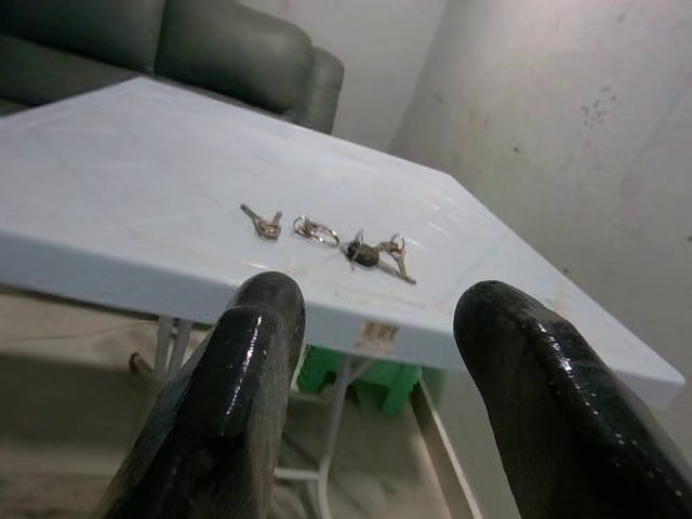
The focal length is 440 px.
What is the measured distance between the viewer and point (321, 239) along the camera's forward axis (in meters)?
0.462

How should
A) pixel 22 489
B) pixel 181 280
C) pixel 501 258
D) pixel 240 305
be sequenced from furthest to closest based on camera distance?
pixel 22 489 → pixel 501 258 → pixel 181 280 → pixel 240 305

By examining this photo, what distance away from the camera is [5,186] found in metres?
0.338

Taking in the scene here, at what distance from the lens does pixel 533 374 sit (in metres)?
0.071

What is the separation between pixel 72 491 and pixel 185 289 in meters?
0.794

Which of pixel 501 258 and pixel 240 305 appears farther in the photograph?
pixel 501 258

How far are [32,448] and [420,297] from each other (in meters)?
0.910

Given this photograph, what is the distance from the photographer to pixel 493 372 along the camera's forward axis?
0.087 meters

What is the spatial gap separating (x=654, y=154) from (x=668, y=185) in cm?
7.7

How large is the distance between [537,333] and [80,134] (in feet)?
1.858

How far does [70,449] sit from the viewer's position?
0.905 meters

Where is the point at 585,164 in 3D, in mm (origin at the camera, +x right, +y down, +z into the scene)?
(523, -212, 986)

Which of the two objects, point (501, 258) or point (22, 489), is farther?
point (22, 489)

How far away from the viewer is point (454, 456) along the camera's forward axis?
45.05 inches

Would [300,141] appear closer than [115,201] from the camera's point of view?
No

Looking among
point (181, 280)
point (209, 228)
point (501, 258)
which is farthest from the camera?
point (501, 258)

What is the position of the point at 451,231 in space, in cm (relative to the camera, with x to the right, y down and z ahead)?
(15.0, -4.1, 66.4)

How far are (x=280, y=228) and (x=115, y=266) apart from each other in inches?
6.77

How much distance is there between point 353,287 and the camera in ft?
1.304

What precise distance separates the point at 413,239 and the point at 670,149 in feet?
1.964

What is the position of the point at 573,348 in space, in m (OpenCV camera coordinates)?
(0.035, 0.014, 0.070)

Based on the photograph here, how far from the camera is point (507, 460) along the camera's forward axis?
80 mm

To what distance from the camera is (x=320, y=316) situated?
1.168 feet
